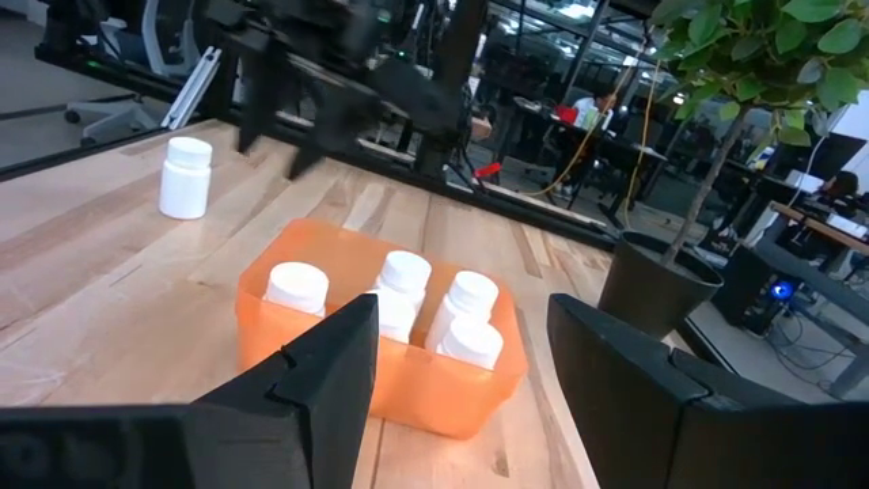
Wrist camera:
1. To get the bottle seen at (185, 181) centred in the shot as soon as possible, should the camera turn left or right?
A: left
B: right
A
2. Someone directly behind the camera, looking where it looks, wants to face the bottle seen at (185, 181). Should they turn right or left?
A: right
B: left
B
